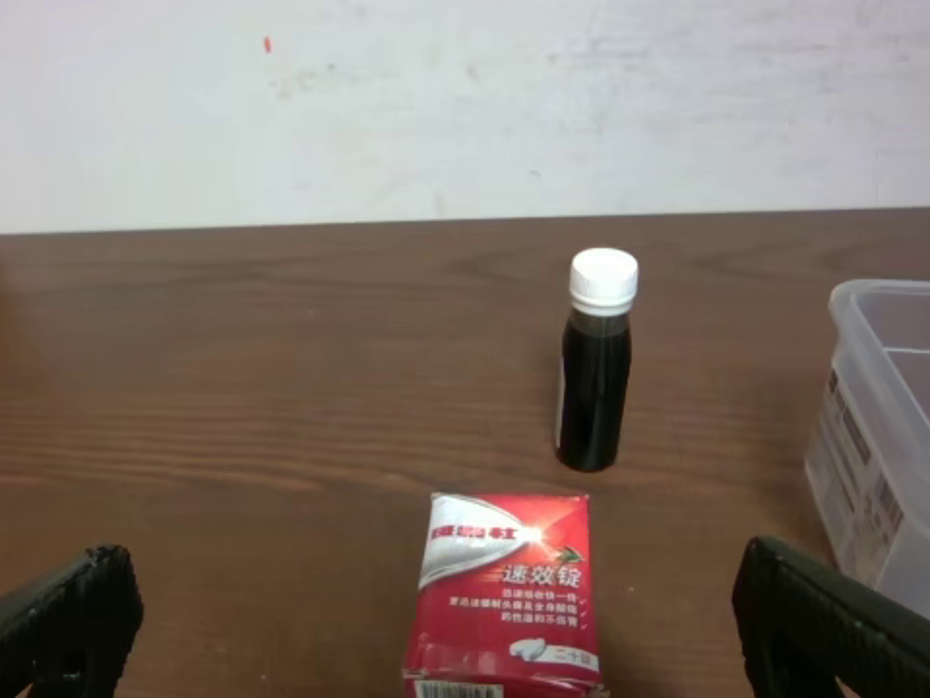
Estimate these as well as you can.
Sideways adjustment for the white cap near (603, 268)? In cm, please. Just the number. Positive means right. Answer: +8.1
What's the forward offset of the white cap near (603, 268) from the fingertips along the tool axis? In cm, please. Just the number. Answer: 19.7
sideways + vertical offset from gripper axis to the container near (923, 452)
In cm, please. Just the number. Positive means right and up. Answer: +15.8, -4.3
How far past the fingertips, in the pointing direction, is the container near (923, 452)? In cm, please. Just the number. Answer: 9.1
